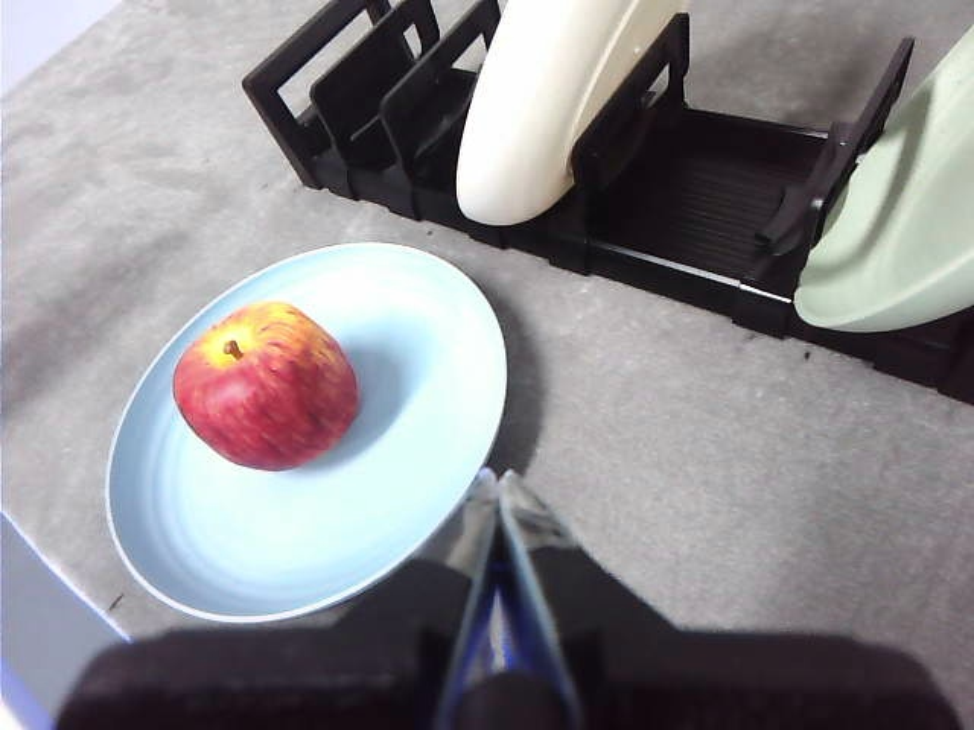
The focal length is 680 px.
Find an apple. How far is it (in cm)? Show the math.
Location: (267, 385)
Opposite edges: (218, 323), (317, 456)
Size in pixels = √((317 - 218)² + (456 - 323)²) = 166 px
True size ≈ 7.2 cm
Distance from the camera = focal length × true size / size in pixels = 680 × 7.2 / 166 = 29.5 cm
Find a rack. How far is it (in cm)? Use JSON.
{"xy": [685, 199], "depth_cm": 35.9}
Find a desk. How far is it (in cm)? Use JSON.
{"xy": [700, 441], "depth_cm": 28.7}
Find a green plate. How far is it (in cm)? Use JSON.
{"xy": [906, 228], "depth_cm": 28.1}
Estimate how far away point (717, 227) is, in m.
0.343
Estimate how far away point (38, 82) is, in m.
0.667
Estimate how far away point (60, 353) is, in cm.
42.5
